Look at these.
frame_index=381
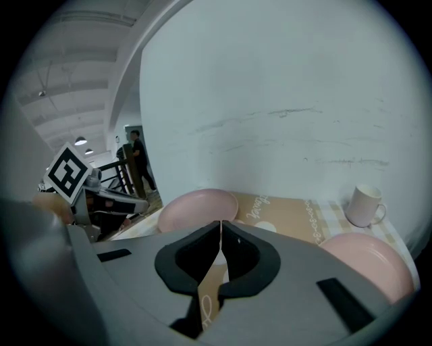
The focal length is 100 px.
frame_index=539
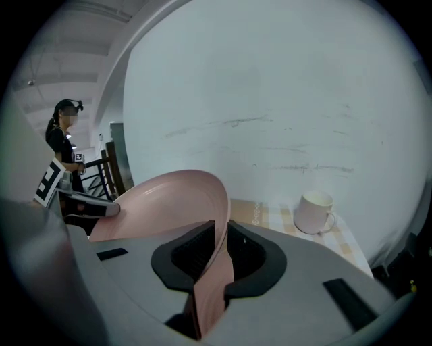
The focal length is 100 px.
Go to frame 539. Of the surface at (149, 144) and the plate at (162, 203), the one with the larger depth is the surface at (149, 144).
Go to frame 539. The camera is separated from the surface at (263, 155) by 312 mm.
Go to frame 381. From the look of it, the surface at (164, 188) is 777 mm from the camera.
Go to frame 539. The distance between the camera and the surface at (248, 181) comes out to 356 mm.
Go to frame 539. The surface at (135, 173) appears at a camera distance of 731 mm.
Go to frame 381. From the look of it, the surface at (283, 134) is 276 mm from the camera.
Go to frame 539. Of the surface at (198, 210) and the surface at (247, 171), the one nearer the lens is the surface at (198, 210).
